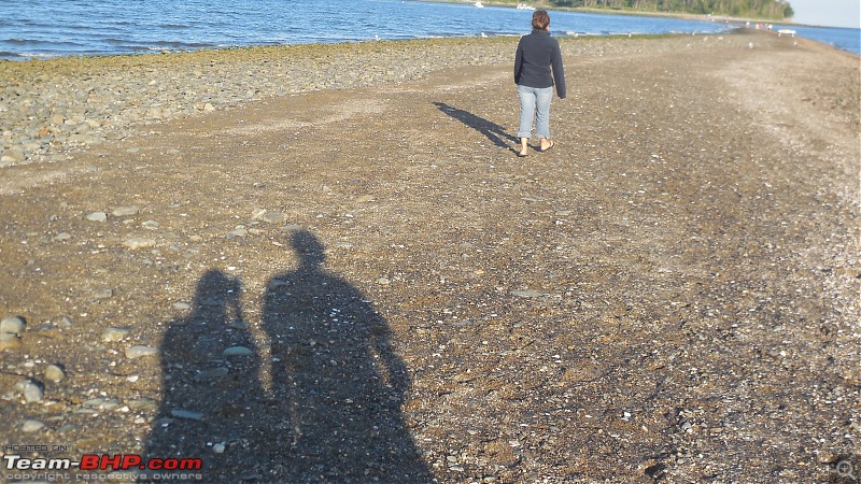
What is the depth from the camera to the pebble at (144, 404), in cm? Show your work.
Edges: (127, 404), (157, 405)
Physical size parallel to the image plane ≈ 18.2 cm
Size in pixels = √((157 − 127)² + (405 − 404)²) = 30 px
Focal length ≈ 740 px
Depth = focal length × physical size / size in pixels = 740 × 18.2 / 30 = 448.9 cm
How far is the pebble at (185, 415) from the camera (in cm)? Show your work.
Edges: (170, 413), (203, 416)
Physical size parallel to the image plane ≈ 20.2 cm
Size in pixels = √((203 − 170)² + (416 − 413)²) = 33 px
Depth = focal length × physical size / size in pixels = 740 × 20.2 / 33 = 453.0 cm
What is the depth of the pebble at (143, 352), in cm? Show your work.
Edges: (124, 354), (157, 348)
Physical size parallel to the image plane ≈ 23.2 cm
Size in pixels = √((157 − 124)² + (354 − 348)²) = 34 px
Depth = focal length × physical size / size in pixels = 740 × 23.2 / 34 = 504.9 cm
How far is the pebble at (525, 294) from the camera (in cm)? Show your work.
Edges: (511, 293), (544, 295)
Physical size parallel to the image plane ≈ 31.0 cm
Size in pixels = √((544 − 511)² + (295 − 293)²) = 33 px
Depth = focal length × physical size / size in pixels = 740 × 31.0 / 33 = 695.2 cm
